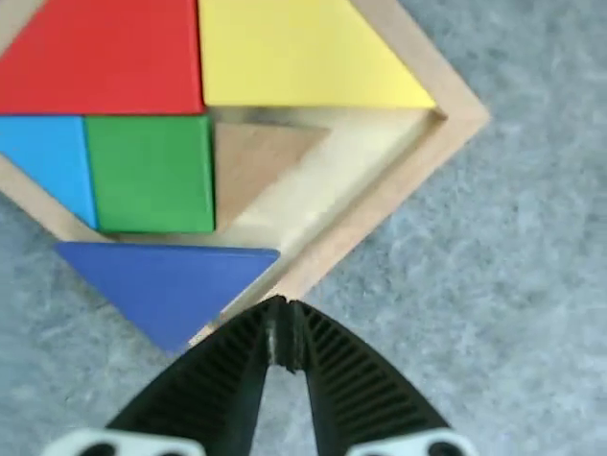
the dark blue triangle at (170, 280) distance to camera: 13.8 cm
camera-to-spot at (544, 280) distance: 15.2 cm
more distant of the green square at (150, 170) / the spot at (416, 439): The green square at (150, 170)
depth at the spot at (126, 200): 13.1 cm
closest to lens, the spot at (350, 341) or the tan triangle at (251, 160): The spot at (350, 341)
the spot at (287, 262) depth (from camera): 14.5 cm
